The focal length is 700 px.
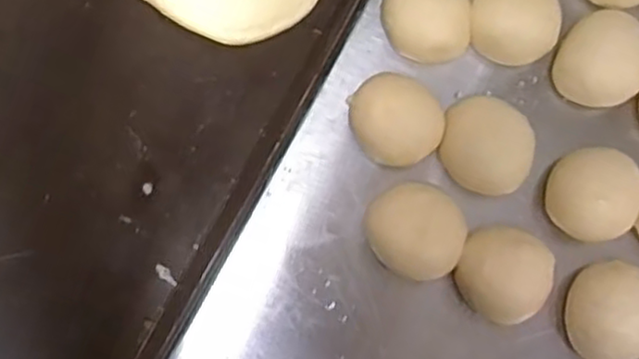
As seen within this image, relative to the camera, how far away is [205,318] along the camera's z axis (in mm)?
470

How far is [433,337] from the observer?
469 mm

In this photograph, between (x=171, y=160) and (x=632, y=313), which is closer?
(x=632, y=313)

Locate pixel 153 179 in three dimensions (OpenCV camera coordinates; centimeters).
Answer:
(-11.4, 0.0, 47.5)

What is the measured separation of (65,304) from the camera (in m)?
0.462

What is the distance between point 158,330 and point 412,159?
0.664 ft

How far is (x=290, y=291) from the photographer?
472 millimetres

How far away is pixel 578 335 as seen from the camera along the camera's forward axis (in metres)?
0.455

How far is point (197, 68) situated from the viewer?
0.490m

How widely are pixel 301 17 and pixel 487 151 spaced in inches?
6.31

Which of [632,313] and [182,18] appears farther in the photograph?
[182,18]

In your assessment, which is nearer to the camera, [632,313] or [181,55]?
[632,313]

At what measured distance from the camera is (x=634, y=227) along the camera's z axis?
472 mm

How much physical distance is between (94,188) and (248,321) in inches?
5.45

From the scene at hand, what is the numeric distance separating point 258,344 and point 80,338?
0.118 m

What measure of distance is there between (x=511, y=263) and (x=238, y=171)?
188 millimetres

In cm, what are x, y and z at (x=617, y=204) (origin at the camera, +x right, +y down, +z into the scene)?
(19.4, 1.7, 46.1)

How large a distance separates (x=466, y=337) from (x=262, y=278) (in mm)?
142

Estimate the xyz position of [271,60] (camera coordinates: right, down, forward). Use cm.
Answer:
(-3.4, -8.4, 49.2)

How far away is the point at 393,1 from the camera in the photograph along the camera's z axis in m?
0.481

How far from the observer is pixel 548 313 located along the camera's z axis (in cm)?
48.3
